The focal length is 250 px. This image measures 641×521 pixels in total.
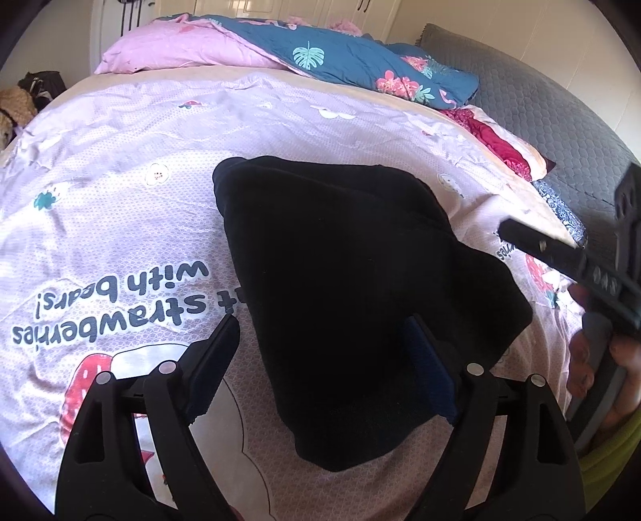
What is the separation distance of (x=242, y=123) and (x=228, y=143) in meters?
0.068

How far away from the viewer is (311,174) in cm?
21.2

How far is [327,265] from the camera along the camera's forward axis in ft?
0.484

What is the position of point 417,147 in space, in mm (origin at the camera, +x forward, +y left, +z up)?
(431, -194, 214)

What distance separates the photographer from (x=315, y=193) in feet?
0.600

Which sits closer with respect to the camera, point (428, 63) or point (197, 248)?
point (197, 248)

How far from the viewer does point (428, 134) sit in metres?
0.532

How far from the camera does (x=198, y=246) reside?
19.1 cm

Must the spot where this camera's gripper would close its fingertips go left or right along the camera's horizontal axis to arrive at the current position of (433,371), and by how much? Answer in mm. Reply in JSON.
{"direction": "right", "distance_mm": 43}

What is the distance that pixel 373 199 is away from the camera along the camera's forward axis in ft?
0.647

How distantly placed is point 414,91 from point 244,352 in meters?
1.085

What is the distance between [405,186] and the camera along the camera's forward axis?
21.9 centimetres

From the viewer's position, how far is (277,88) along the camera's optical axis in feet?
1.464

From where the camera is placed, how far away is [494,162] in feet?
2.217

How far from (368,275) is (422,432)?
0.123 meters

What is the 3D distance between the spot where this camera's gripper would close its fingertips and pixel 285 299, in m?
0.021

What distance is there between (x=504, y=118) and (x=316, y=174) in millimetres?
1452

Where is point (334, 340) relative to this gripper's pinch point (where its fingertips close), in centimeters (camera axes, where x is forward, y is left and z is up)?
(-0.7, -0.8, -1.0)

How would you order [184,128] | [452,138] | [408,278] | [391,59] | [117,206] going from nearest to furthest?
[408,278] < [117,206] < [184,128] < [452,138] < [391,59]

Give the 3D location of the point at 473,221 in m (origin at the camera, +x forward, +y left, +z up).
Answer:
(0.318, -0.230, 0.052)

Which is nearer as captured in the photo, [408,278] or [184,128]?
[408,278]

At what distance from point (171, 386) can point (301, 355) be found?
6.9 cm

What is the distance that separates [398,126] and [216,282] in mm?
481

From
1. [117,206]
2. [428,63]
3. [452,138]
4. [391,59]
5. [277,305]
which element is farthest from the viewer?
[428,63]

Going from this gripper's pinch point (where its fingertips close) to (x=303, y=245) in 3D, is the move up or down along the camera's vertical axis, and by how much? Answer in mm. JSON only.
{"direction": "up", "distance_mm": 41}

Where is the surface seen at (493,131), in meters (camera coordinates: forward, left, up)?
(0.814, -0.790, 0.566)

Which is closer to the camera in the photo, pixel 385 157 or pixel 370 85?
pixel 385 157
